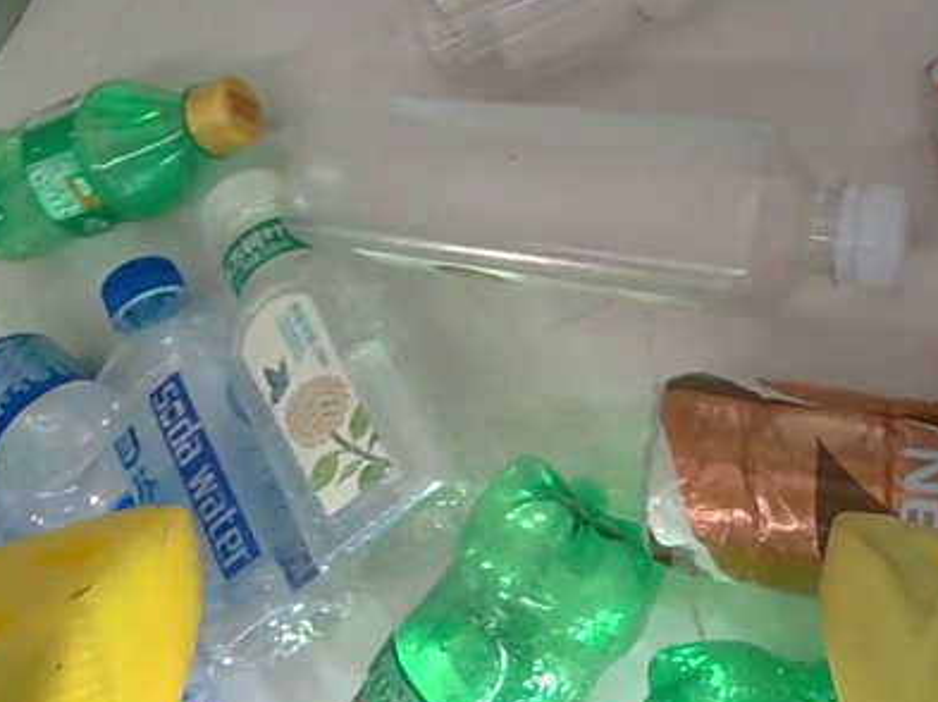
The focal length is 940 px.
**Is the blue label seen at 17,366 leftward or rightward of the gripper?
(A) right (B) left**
(B)

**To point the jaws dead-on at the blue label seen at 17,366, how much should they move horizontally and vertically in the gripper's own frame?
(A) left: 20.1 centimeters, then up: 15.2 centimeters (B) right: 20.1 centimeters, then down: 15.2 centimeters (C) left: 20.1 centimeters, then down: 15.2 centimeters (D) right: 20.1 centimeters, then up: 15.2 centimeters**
(C)

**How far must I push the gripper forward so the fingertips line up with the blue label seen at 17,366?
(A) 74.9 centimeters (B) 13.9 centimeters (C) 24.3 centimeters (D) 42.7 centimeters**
(C)

